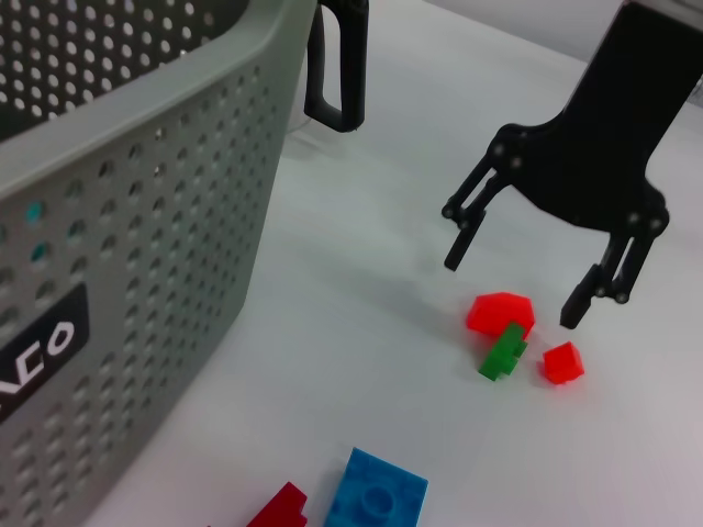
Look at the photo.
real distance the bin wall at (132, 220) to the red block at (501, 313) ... 22.6cm
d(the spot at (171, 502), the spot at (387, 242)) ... 20.0cm
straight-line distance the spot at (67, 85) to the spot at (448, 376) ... 23.0cm
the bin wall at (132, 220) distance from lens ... 16.4cm
